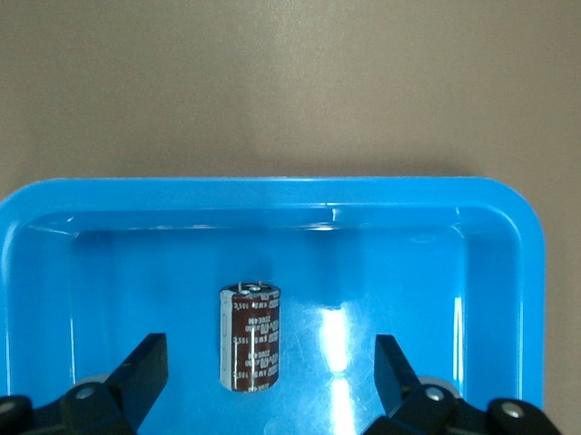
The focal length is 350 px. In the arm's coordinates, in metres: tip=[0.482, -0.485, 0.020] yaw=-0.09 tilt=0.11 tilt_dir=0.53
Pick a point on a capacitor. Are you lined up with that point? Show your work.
Capacitor: pixel (250, 336)
Going straight down, the gripper lands at: (271, 352)
Error right in the picture ≈ -0.009 m
Error up in the picture ≈ 0.009 m
Picture right, in the arm's axes = (cos(yaw), sin(yaw)) = (cos(-0.09), sin(-0.09)) = (0.996, -0.090)
Picture up, in the arm's axes = (-sin(yaw), cos(yaw)) = (0.090, 0.996)
Move = error right · picture right + error up · picture up = -0.009 · (0.996, -0.090) + 0.009 · (0.090, 0.996) = (-0.008, 0.010) m
New position = tip + move = (0.482, -0.485) + (-0.008, 0.010) = (0.474, -0.475) m
Length of the move = √((-0.008)² + 0.010²) = 0.013 m
Lined up (within 0.02 m)? 0.013 < 0.02, so yes
